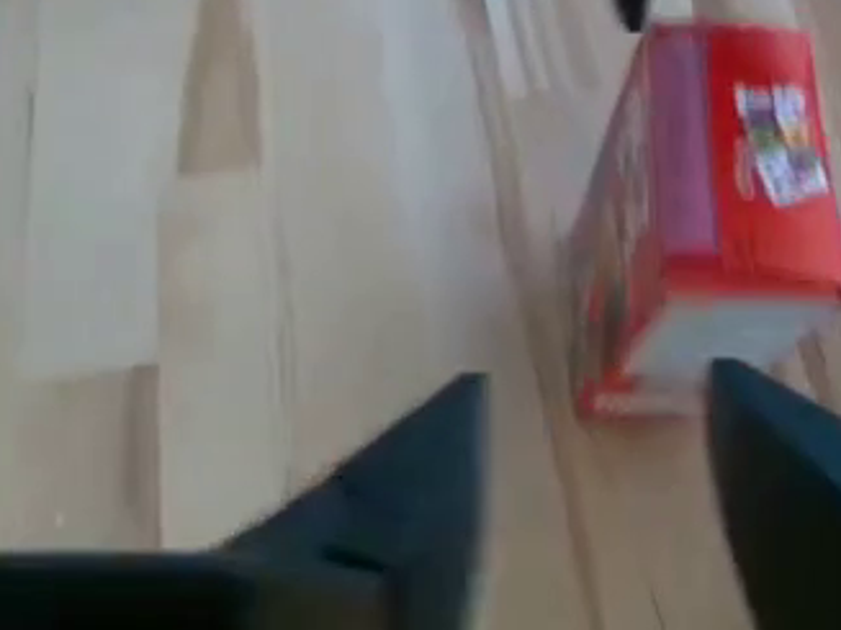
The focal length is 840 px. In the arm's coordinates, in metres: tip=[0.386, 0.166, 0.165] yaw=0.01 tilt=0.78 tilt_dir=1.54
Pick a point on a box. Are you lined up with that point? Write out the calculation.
Box: at (716, 209)
Spot straight below the gripper: (526, 531)
Gap right in the picture ≈ 0.034 m
Gap up in the picture ≈ 0.054 m
Picture right, in the arm's axes = (cos(yaw), sin(yaw)) = (cos(0.01), sin(0.01)) = (1.000, 0.010)
Picture up, in the arm's axes = (-sin(yaw), cos(yaw)) = (-0.010, 1.000)
Move = gap right * picture right + gap up * picture up = 0.034 * (1.000, 0.010) + 0.054 * (-0.010, 1.000) = (0.033, 0.054) m
Goal = tip + move = (0.386, 0.166) + (0.033, 0.054) = (0.419, 0.220) m
Length of the move = sqrt(0.033^2 + 0.054^2) = 0.063 m
Lined up (within 0.02 m)? 0.063 >= 0.02, so no
